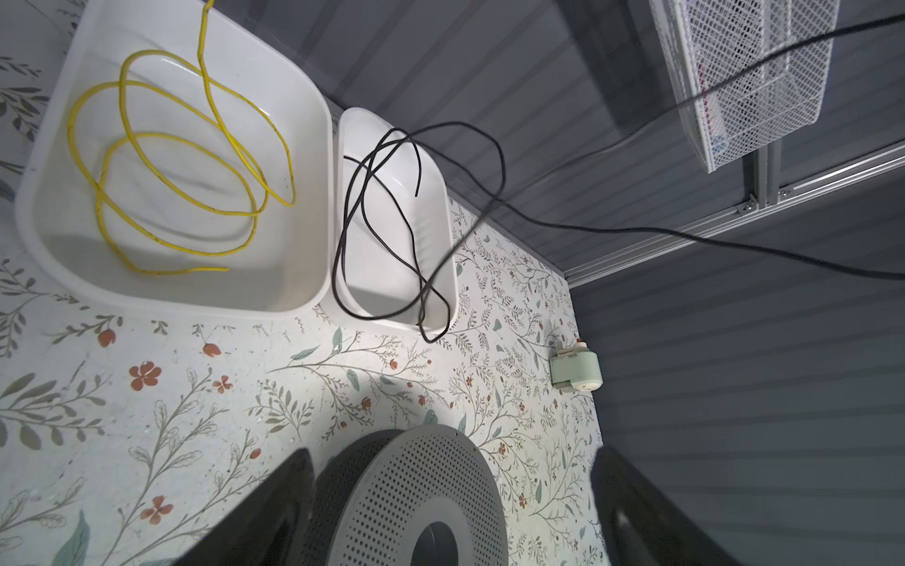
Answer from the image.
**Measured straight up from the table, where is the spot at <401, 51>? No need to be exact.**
Measured up from the table, the spot at <401, 51> is at 100 mm.

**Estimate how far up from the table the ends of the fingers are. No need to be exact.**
To bring its tips level with the table, the hand must descend 225 mm.

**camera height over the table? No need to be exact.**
The camera is 298 mm above the table.

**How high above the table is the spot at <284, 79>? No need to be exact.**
Measured up from the table, the spot at <284, 79> is at 56 mm.

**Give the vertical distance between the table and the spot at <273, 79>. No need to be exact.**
Measured up from the table, the spot at <273, 79> is at 50 mm.

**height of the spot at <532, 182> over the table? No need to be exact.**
Relative to the table, the height of the spot at <532, 182> is 105 mm.

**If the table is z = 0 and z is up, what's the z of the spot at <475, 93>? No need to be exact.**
Relative to the table, the height of the spot at <475, 93> is 134 mm.

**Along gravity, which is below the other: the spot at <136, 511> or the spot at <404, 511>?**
Of the spot at <136, 511> and the spot at <404, 511>, the spot at <136, 511> is lower.

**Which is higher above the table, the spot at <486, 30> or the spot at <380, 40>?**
Of the spot at <486, 30> and the spot at <380, 40>, the spot at <486, 30> is higher.

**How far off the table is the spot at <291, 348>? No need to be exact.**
Measured up from the table, the spot at <291, 348> is at 0 mm.

